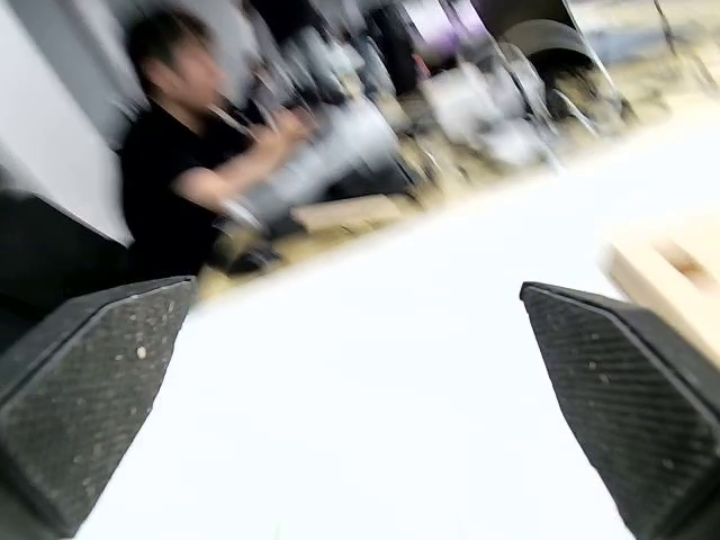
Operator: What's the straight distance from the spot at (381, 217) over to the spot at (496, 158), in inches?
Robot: roughly 7.1 in
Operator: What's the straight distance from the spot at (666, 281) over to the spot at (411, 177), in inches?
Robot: roughly 15.1 in
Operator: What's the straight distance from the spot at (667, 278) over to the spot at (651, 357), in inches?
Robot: roughly 9.1 in
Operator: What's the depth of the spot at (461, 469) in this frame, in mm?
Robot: roughly 203 mm
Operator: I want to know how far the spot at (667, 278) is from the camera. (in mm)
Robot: roughly 223 mm
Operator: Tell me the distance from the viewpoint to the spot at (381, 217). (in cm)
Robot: roughly 49.8 cm
